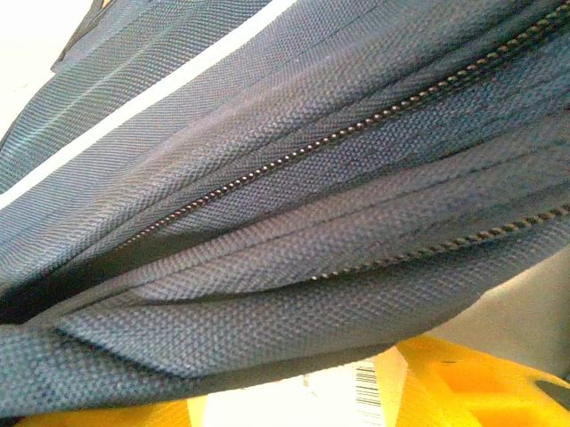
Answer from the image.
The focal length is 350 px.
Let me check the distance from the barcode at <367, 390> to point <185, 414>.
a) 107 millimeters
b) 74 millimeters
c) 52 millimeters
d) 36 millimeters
a
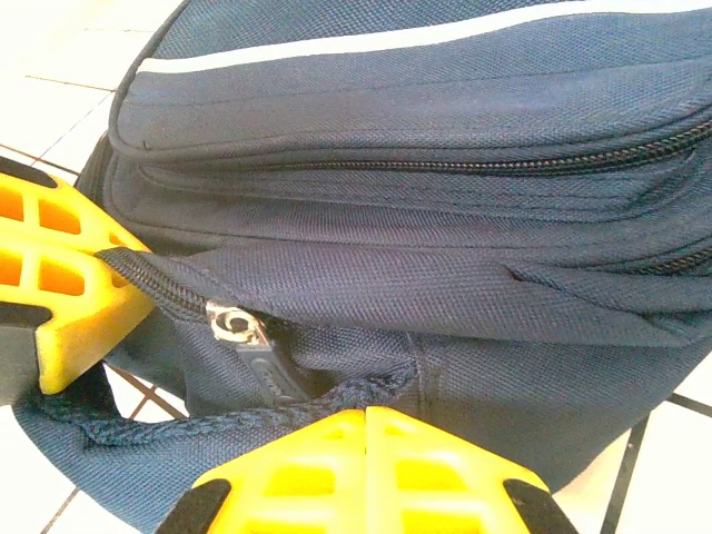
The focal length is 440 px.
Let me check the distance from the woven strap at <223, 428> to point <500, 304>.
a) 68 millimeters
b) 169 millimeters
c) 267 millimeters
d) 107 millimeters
a
